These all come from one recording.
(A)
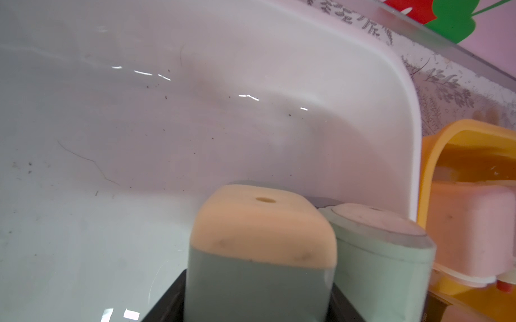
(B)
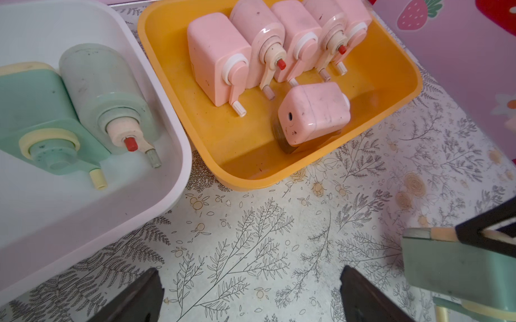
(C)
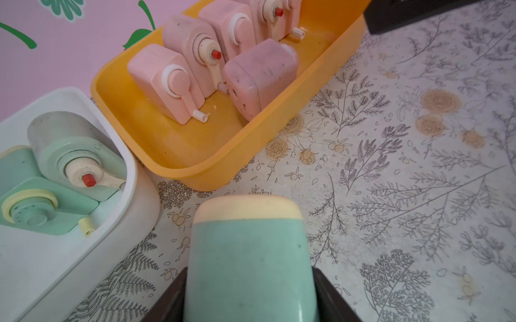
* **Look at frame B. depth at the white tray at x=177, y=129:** 0.173 m
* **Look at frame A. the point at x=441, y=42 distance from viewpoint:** 0.263 m
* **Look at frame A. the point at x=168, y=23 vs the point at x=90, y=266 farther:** the point at x=90, y=266
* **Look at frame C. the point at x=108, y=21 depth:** 0.350 m
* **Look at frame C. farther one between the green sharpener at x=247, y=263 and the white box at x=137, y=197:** the white box
